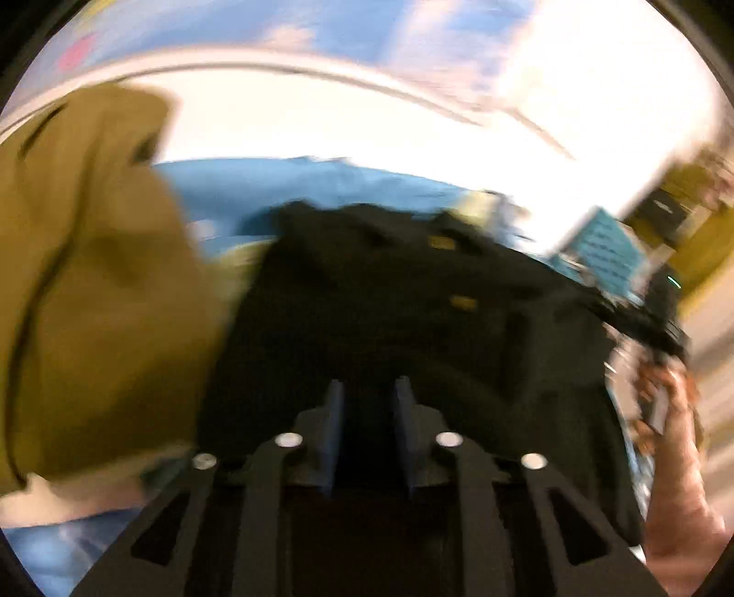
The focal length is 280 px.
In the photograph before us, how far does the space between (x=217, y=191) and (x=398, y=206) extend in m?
0.217

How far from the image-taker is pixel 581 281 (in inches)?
27.07

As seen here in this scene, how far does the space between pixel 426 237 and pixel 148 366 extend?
0.247 metres

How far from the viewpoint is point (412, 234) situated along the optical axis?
0.255 meters

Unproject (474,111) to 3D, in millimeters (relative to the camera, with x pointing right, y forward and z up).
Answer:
(126, 260, 240)

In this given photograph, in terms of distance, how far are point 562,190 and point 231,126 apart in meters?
0.612

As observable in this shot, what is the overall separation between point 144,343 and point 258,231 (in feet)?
0.687

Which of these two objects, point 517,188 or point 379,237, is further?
point 517,188

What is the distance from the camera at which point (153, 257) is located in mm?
110

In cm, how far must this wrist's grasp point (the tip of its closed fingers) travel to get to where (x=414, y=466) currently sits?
6.3

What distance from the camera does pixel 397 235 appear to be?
0.787ft

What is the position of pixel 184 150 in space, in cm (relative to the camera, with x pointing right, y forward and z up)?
(-16.9, 18.5, 14.6)

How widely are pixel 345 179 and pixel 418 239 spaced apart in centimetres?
10.8

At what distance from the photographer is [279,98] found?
0.611ft

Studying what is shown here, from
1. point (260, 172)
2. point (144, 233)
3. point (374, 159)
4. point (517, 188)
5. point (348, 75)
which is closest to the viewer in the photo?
point (144, 233)

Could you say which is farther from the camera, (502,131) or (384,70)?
(502,131)

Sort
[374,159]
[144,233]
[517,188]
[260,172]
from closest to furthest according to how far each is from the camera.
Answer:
1. [144,233]
2. [260,172]
3. [374,159]
4. [517,188]

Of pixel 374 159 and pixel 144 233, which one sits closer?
pixel 144 233

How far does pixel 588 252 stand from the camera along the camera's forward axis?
0.650 meters

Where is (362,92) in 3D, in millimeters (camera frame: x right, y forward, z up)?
(-7, 209, 208)

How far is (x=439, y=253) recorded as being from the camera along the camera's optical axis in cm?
25.0

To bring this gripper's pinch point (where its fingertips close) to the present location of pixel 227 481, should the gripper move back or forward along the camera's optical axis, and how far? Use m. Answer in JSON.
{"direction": "back", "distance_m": 0.072}

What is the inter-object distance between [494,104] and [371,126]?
16.5cm

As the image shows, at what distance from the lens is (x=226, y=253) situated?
0.219 metres

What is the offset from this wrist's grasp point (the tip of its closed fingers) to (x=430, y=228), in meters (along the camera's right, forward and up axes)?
(0.063, 0.149, 0.121)

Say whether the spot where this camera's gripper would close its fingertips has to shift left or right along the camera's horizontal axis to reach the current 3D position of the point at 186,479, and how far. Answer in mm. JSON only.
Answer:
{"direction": "left", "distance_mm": 49}

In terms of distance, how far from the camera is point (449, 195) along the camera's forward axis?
0.366 meters
